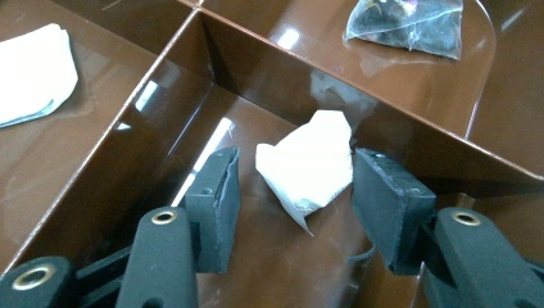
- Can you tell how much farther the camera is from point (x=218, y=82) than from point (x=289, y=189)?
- approx. 0.036 meters
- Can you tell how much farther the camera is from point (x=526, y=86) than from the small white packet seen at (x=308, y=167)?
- approx. 0.021 meters
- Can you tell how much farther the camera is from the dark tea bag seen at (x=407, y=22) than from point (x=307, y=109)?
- approx. 0.023 meters
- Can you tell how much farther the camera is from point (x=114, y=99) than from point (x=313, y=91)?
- approx. 0.029 meters
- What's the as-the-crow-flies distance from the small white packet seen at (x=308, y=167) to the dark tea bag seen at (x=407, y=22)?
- approx. 0.093 meters
